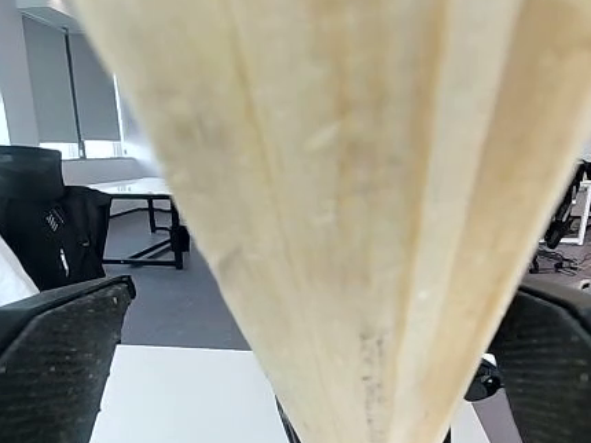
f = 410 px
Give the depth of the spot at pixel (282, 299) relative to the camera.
Around 6.8 centimetres
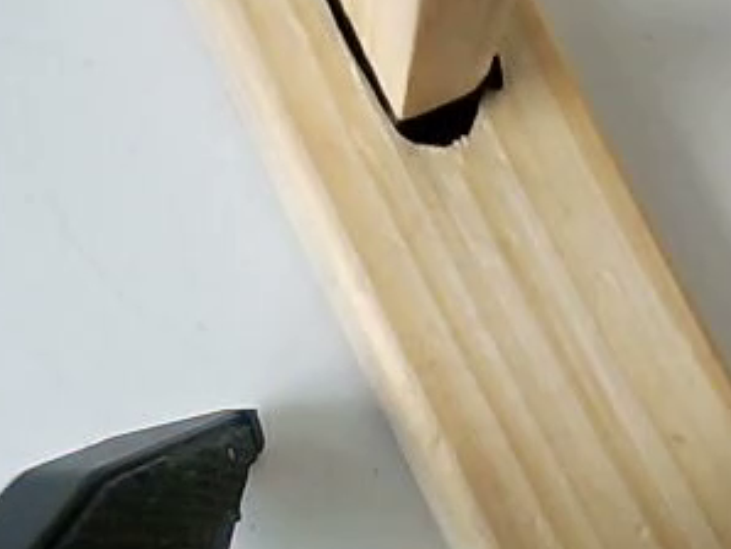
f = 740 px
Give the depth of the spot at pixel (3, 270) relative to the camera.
Around 11.0 centimetres
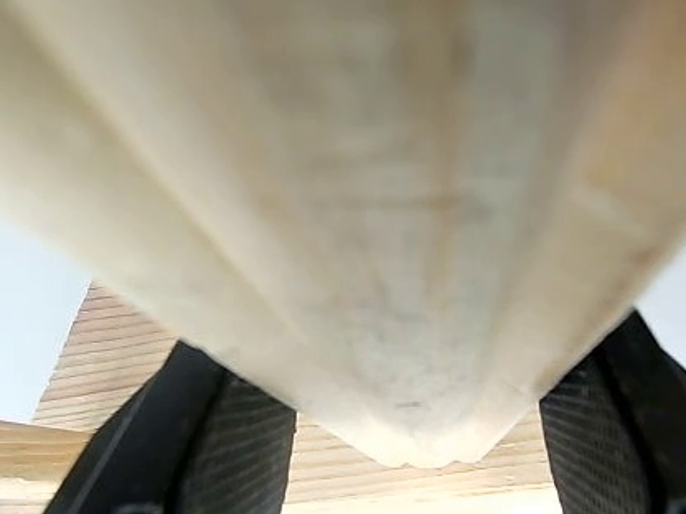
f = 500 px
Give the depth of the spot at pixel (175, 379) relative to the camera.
Around 6.7 centimetres
